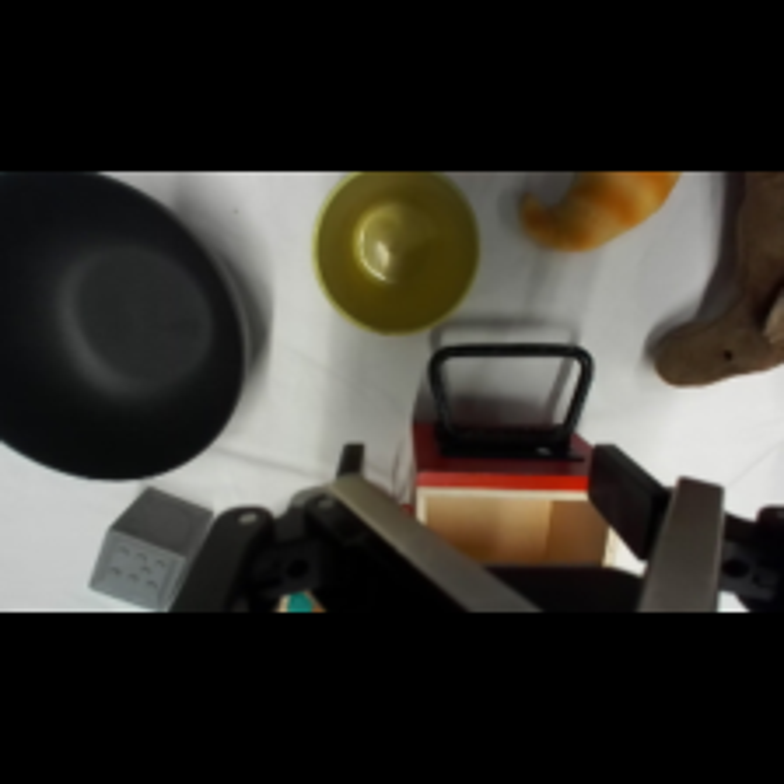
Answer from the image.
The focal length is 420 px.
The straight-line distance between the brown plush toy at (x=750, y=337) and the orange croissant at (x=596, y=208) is 12.0 cm.
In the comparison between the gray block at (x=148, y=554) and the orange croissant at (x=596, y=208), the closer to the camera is the orange croissant.
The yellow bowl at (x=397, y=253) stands 7.0 cm high.
